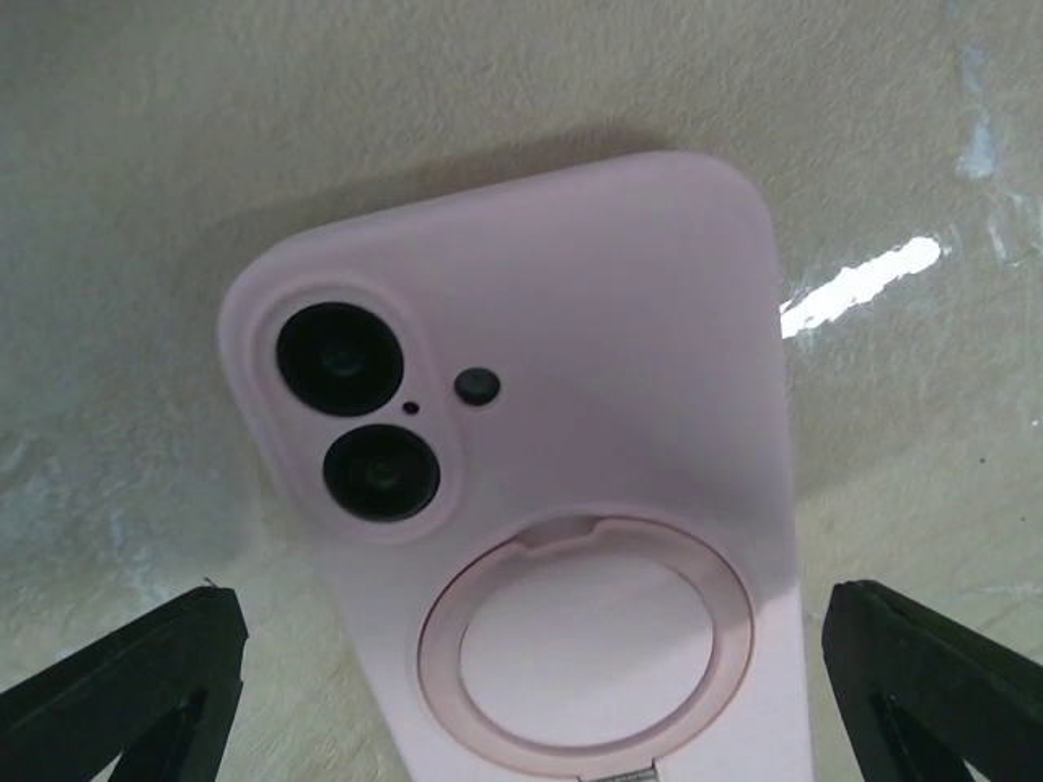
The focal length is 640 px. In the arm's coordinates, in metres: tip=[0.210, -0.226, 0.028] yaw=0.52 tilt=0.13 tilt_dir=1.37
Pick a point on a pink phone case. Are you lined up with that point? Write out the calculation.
Pink phone case: pixel (584, 611)
Spot straight below the gripper: (528, 590)
Error right in the picture ≈ 0.009 m
Error up in the picture ≈ -0.006 m
Picture right, in the arm's axes = (cos(yaw), sin(yaw)) = (cos(0.52), sin(0.52)) = (0.868, 0.497)
Picture up, in the arm's axes = (-sin(yaw), cos(yaw)) = (-0.497, 0.868)
Move = error right × picture right + error up × picture up = 0.009 × (0.868, 0.497) + (-0.006) × (-0.497, 0.868) = (0.011, -0.001) m
Goal = tip + move = (0.210, -0.226) + (0.011, -0.001) = (0.221, -0.227) m
Distance to move = √(0.011² + (-0.001)²) = 0.011 m
Lined up (within 0.02 m)? 0.011 < 0.02, so yes
